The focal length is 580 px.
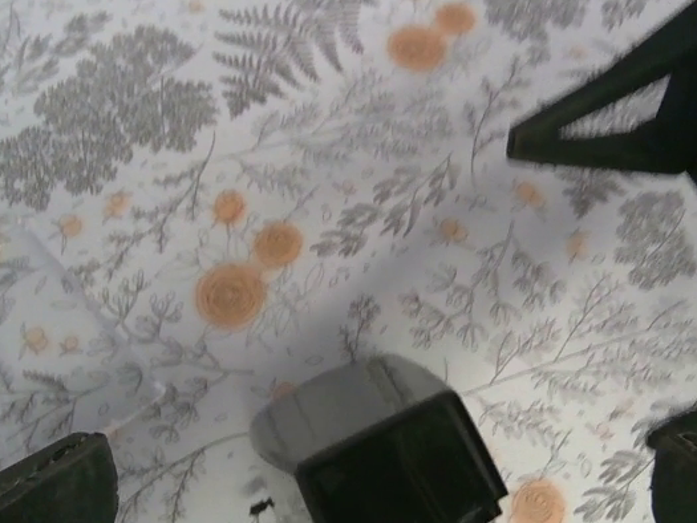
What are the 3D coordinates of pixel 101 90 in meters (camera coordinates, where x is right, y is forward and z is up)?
(-0.161, 0.381, 0.112)

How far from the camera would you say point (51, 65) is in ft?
1.271

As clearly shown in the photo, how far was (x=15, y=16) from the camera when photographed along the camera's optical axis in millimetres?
401

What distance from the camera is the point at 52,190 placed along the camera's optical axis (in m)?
0.354

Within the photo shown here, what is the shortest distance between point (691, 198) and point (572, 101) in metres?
0.244

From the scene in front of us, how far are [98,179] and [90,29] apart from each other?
0.390ft

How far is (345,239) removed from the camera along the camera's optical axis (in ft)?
1.138

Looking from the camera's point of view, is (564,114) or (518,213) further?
(518,213)

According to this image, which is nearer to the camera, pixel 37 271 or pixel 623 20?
pixel 37 271

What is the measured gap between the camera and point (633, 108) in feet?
1.271

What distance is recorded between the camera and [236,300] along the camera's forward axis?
33.2cm

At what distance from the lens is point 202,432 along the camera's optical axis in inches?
12.05

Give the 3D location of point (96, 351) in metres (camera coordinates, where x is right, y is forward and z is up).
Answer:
(-0.137, 0.319, -0.049)

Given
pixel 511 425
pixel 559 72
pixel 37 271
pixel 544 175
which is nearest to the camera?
pixel 511 425

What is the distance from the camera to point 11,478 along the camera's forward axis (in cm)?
7.6

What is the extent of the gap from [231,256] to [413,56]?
18.9 centimetres

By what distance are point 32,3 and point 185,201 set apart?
195mm

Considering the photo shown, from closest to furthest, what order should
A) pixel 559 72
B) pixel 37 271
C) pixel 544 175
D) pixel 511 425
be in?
pixel 511 425 → pixel 37 271 → pixel 544 175 → pixel 559 72

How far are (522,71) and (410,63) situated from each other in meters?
0.079

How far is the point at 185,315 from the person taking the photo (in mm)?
328

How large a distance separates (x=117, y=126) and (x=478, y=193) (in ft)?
0.767

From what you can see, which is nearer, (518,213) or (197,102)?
(518,213)

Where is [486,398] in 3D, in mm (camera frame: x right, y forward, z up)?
(76, 315, -76)
